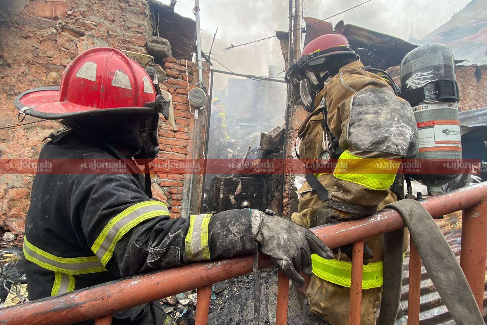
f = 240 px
shallower of the compressed air cylinder seen at (433, 108) and the red firefighter helmet seen at (93, 88) ... red firefighter helmet
relative depth the spot at pixel (433, 53) wrt the spot at pixel (473, 198) (mm) ... 178
the spot at pixel (112, 236) depth from viewpoint (mm) ... 472
range the compressed air cylinder seen at (433, 108) to the red firefighter helmet seen at (93, 88) (mm) ... 1023
